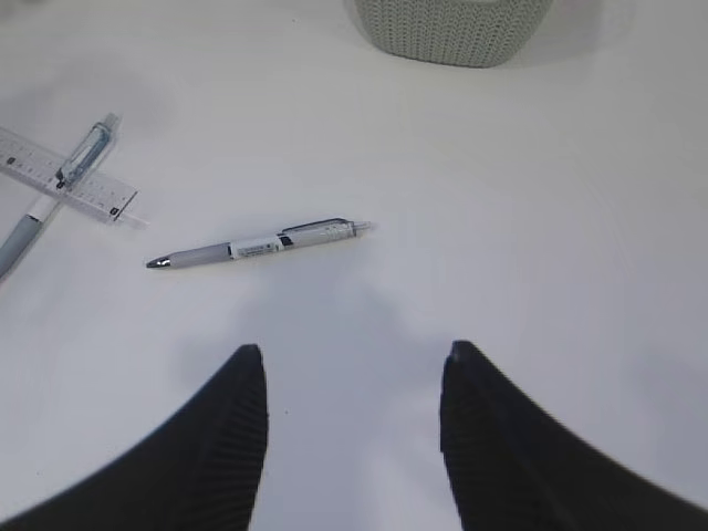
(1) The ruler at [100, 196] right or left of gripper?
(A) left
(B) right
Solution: A
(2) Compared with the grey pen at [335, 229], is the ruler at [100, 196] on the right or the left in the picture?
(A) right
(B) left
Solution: B
